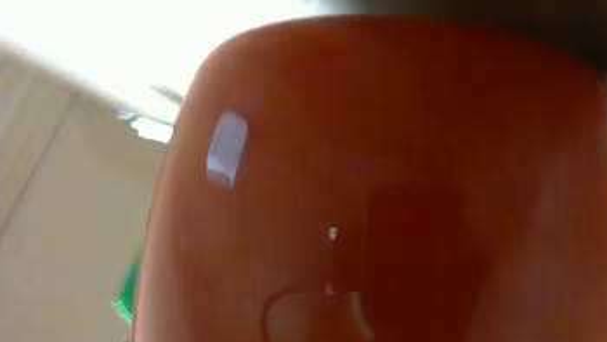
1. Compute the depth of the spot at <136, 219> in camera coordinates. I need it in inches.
37.5 inches.
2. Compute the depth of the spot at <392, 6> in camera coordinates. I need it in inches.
3.0 inches.
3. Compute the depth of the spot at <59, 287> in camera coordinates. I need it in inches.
37.2 inches.
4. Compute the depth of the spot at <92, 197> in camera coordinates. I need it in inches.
37.0 inches.
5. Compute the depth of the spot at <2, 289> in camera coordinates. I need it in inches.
36.6 inches.
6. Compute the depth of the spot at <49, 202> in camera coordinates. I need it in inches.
36.7 inches.
